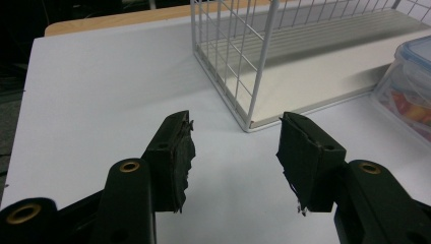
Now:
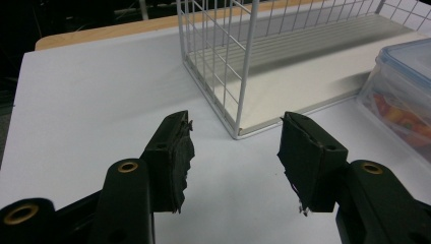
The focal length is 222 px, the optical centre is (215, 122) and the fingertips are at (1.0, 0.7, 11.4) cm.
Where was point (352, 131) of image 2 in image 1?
[366, 128]
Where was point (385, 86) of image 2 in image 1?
[406, 84]
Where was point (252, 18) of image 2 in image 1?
[273, 8]
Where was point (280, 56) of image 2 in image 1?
[293, 49]
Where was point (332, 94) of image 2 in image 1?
[347, 89]
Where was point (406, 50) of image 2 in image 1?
[427, 45]
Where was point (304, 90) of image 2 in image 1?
[318, 85]
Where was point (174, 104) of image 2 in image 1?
[183, 95]
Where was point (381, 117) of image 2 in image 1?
[400, 115]
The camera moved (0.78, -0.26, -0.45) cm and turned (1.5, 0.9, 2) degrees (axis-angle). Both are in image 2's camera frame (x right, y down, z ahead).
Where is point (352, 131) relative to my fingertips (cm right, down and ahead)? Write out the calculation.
In image 1: (366, 128)
Lens distortion: small
With the camera's turn undone = (366, 128) rotated by (-1.5, -0.9, -2) degrees = (361, 129)
Disparity in x = 361 − 352 = 9 px, too small to triangulate
Depth ≈ 23.8 cm
Right of the camera = (x − centre x) × depth ÷ focal length = (352 − 215) × 23.8 ÷ 222 = 14.7 cm
Down from the camera = (y − centre y) × depth ÷ focal length = (131 − 122) × 23.8 ÷ 222 = 1.0 cm
From the fingertips = (right, down, depth) − fingertips = (14.7, 1.0, 23.8) − (1.0, 0.7, 11.4) = (13.7, 0.3, 12.4) cm
Between the fingers? no
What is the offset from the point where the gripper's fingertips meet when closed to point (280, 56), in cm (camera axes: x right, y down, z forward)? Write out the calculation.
In image 1: (293, 49)
Lens distortion: small
With the camera's turn undone = (293, 49) rotated by (-1.5, -0.9, -2) degrees = (286, 53)
Disparity in x = 286 − 280 = 6 px, too small to triangulate
Depth ≈ 31.1 cm
Right of the camera = (x − centre x) × depth ÷ focal length = (280 − 215) × 31.1 ÷ 222 = 9.1 cm
Down from the camera = (y − centre y) × depth ÷ focal length = (56 − 122) × 31.1 ÷ 222 = -9.2 cm
From the fingertips = (right, down, depth) − fingertips = (9.1, -9.2, 31.1) − (1.0, 0.7, 11.4) = (8.1, -9.9, 19.7) cm
Between the fingers? no
